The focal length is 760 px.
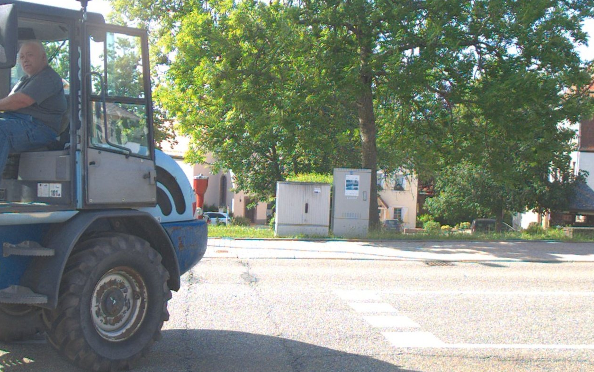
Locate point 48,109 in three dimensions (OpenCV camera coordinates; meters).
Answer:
(-1.99, -0.58, 6.01)

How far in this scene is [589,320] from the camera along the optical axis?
8.56 metres

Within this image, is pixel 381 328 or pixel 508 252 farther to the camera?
pixel 508 252

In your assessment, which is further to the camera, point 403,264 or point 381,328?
point 403,264

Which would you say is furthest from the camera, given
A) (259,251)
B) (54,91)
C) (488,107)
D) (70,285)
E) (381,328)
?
(488,107)

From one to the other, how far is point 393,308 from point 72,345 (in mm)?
4248

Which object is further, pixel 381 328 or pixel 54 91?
pixel 381 328

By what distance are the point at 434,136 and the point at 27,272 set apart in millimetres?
16476

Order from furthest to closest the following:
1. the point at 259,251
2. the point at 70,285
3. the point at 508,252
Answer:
the point at 508,252 → the point at 259,251 → the point at 70,285

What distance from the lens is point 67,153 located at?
5848mm

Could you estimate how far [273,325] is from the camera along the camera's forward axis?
25.4ft

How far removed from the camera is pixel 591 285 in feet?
36.6

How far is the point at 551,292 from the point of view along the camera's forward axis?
10.5 m

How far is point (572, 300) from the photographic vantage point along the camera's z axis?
9.84 meters

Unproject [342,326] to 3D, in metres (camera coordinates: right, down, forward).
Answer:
(0.46, 1.37, 7.89)

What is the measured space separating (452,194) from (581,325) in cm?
4134

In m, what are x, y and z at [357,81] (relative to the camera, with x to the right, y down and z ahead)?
(1.34, -2.19, 16.97)

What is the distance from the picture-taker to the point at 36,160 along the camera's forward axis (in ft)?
19.4

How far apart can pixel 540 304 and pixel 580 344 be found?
7.03 ft

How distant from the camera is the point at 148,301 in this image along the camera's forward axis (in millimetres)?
6040

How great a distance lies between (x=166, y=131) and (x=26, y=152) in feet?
3.57

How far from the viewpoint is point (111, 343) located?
5.70 metres

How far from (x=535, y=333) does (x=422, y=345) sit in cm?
138
